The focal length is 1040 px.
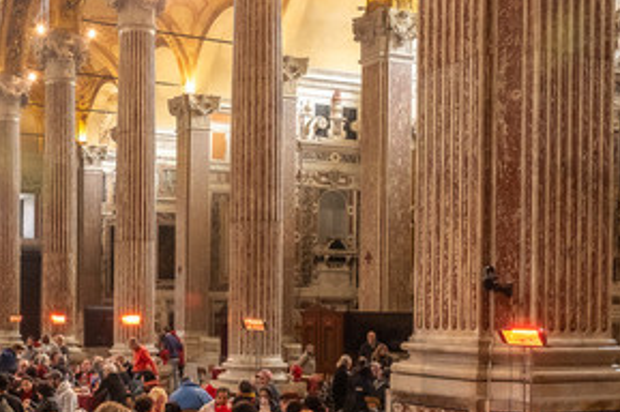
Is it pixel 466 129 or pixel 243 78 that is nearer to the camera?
pixel 466 129

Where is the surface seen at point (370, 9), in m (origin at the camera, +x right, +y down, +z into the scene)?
(1.08, -3.68, 20.42)

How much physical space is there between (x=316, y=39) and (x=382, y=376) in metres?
13.4

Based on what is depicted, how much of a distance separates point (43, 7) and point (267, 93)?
30.3ft

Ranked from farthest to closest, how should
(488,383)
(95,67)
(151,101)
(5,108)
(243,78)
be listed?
(95,67), (5,108), (151,101), (243,78), (488,383)

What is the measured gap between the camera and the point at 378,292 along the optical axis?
20222 millimetres

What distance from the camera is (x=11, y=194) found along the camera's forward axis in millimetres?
25130

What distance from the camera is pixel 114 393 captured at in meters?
11.5

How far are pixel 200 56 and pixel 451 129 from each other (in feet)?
65.4

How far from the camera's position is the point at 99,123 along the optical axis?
33.9 metres

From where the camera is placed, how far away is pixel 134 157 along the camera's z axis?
18137mm

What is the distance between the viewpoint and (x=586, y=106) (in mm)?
9127

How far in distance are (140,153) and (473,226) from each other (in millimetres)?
10087

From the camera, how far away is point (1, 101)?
999 inches

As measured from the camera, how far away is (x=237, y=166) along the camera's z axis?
14.4 meters

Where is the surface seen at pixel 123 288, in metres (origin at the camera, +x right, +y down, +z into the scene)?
(-3.32, 1.46, 18.21)

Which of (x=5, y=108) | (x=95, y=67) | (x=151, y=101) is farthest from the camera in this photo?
(x=95, y=67)

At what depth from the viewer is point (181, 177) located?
83.8 feet

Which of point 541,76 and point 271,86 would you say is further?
point 271,86

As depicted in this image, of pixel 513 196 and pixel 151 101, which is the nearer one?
pixel 513 196

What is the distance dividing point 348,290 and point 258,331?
1282 centimetres

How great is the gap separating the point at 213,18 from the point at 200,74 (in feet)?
4.93

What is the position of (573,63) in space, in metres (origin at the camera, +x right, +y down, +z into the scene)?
(2.14, -1.15, 9.11)
